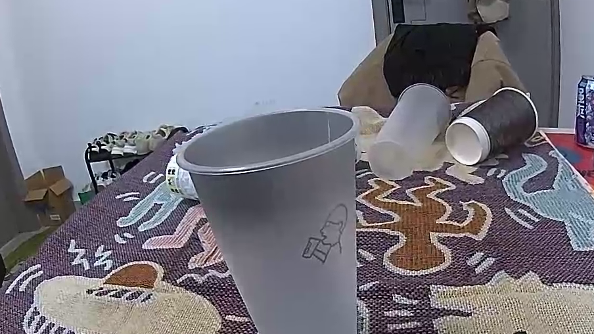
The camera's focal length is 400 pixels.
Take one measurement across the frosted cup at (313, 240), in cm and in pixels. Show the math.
Actual span: about 13.7 cm
Endpoints: (255, 116), (357, 332)
Span in the image = sqrt((357 - 255)^2 + (332 - 116)^2) = 239 px
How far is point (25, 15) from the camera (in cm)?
178.0
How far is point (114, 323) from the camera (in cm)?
29.8
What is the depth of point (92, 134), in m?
2.157
